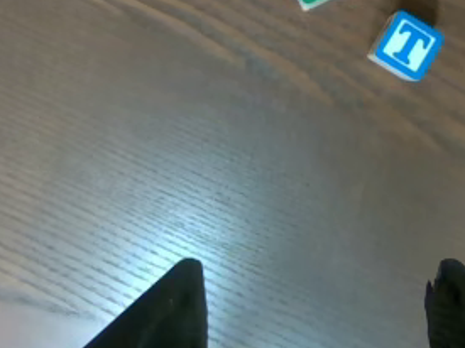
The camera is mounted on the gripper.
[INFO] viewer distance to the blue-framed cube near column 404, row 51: 30.8 cm
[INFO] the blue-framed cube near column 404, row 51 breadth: 3.2 cm
